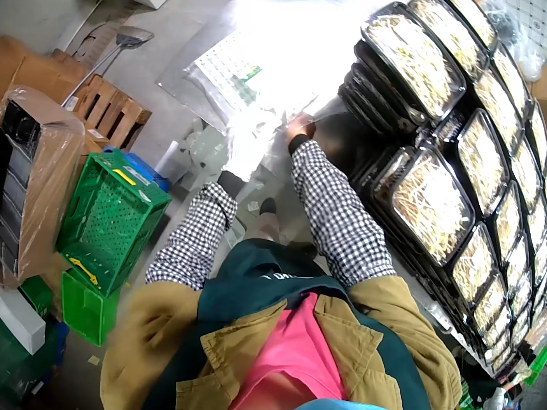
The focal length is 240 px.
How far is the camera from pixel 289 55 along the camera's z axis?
1.704 feet

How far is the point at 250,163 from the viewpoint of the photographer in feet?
1.413

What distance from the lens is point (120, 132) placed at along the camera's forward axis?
1.163m

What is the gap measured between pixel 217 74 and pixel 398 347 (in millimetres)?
636

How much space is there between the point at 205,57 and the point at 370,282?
607 millimetres

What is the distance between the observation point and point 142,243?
1.023 metres

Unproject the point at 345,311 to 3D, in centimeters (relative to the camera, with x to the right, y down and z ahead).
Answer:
(8.1, 11.7, 23.8)

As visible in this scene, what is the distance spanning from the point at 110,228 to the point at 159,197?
43.3cm

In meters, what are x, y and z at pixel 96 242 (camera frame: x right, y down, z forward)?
(-0.993, 0.221, 1.079)

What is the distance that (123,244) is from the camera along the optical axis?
1.086 meters

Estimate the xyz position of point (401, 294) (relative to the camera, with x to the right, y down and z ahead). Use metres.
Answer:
(0.154, 0.107, 0.244)

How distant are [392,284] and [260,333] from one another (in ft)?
0.542

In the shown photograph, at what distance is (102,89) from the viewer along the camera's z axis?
1.104 meters

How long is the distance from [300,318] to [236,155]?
0.295 metres

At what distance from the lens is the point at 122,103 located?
114.0cm

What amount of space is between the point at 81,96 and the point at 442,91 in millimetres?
1809

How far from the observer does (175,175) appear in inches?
53.05

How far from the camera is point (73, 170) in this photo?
28.29 inches
